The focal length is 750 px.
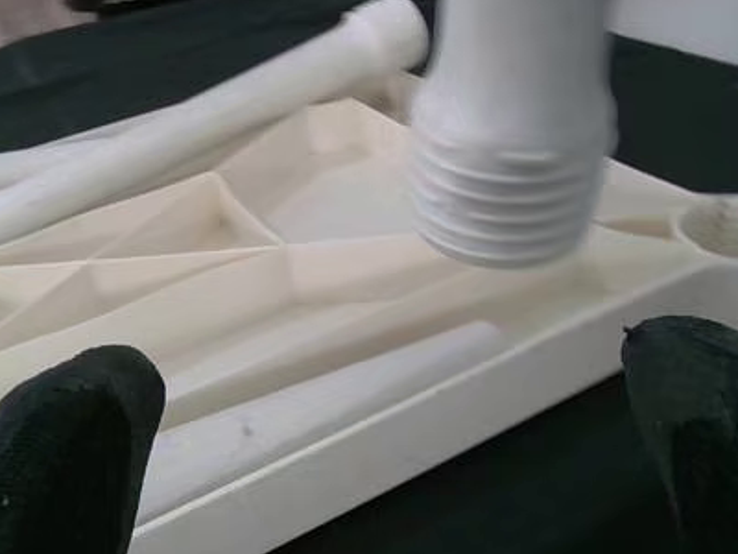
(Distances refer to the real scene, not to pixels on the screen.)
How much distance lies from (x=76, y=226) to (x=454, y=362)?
0.222 m

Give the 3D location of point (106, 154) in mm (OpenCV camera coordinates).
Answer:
(-143, -67, 402)

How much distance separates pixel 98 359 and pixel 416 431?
0.497 ft

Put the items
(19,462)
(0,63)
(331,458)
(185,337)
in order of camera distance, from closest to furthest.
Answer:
(19,462) → (331,458) → (185,337) → (0,63)

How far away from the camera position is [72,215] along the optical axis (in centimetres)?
38.5

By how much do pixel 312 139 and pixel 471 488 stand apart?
0.826 feet

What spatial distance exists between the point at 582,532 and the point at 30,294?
0.244 metres

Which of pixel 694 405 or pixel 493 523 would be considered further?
pixel 493 523

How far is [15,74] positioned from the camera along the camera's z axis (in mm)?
731

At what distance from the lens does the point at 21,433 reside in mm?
71

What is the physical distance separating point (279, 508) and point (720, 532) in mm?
153

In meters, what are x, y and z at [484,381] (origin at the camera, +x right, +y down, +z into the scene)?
(0.036, 0.032, 0.235)

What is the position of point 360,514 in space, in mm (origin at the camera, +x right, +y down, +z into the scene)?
(-3, 74, 235)

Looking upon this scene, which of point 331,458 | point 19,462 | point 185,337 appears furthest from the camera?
point 185,337

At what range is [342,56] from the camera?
44.4cm

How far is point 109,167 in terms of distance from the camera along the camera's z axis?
0.397 m

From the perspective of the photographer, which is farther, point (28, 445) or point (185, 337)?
point (185, 337)

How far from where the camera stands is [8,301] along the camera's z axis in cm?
33.0

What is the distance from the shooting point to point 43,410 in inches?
2.94

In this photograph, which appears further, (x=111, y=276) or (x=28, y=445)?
(x=111, y=276)

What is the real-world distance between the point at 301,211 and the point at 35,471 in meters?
0.337

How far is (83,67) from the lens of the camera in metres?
0.726

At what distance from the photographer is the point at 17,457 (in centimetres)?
6.9
